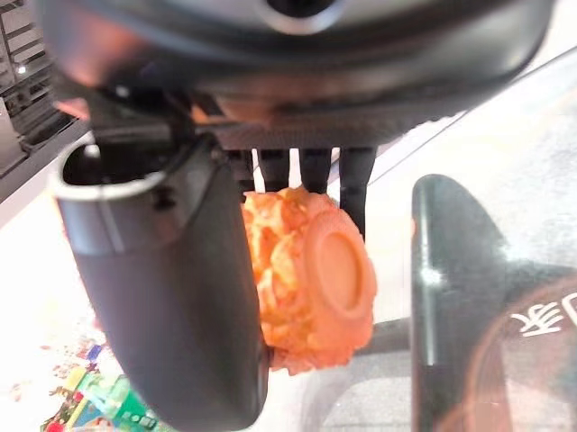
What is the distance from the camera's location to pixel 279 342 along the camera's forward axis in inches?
3.37

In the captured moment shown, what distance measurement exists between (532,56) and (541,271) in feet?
0.521

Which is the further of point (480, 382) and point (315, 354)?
point (480, 382)

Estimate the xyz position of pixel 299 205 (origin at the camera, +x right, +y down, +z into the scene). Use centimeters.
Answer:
(0.4, -0.7, 10.1)

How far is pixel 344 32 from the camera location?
0.140ft

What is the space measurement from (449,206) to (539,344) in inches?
5.62

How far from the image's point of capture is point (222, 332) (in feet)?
0.181

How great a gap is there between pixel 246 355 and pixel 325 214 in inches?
2.28

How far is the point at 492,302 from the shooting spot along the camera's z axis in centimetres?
17.6

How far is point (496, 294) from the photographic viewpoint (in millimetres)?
177

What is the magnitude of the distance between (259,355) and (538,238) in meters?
0.194

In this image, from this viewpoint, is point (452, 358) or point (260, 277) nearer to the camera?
point (260, 277)

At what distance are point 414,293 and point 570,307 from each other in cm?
11.2

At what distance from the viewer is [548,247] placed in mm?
161

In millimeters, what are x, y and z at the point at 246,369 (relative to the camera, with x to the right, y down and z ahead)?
(-10, 34, 64)

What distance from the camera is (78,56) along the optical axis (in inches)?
1.60

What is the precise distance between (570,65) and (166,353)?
0.344 metres

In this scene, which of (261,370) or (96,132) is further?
(261,370)

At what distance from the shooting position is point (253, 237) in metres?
0.095

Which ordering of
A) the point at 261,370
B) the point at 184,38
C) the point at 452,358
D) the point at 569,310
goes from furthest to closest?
the point at 452,358
the point at 569,310
the point at 261,370
the point at 184,38

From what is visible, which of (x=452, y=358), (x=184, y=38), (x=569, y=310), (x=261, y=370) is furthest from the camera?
(x=452, y=358)

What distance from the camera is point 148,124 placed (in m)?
0.044

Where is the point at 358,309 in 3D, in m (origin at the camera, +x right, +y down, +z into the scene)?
(0.026, 0.031, 0.101)
